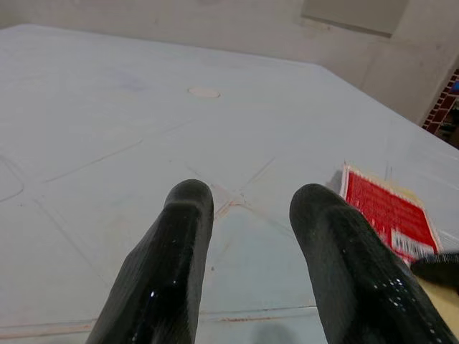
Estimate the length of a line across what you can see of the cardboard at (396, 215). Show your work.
Actual size: about 10.4 cm
Edge pixels: (349, 165), (430, 252)
Size in pixels = sqrt((430 - 349)^2 + (252 - 165)^2) = 119 px
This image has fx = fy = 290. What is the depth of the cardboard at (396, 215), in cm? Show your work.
Distance from the camera = focal length * actual size / size in pixels = 290 * 10.4 / 119 = 25.3 cm
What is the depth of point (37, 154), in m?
0.23
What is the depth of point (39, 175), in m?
0.21
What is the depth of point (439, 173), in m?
0.35
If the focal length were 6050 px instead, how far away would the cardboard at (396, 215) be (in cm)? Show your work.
Distance from the camera = focal length * actual size / size in pixels = 6050 * 10.4 / 119 = 528.7 cm
